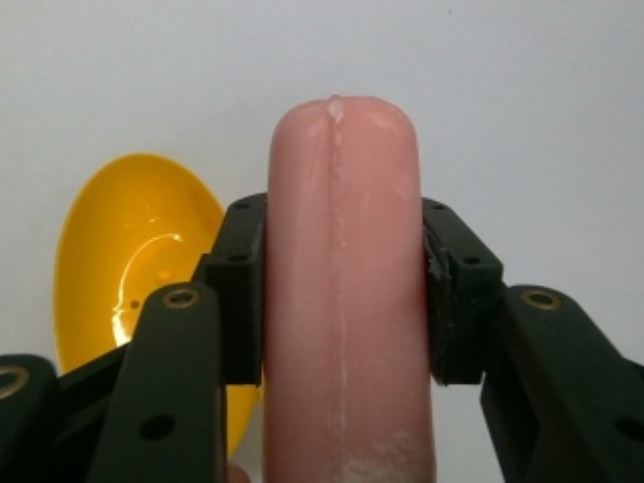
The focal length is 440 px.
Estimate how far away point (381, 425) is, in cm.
7.4
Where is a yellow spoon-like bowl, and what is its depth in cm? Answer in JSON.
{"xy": [131, 262], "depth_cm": 19.1}
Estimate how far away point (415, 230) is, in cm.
8.8
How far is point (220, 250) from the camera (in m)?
0.084
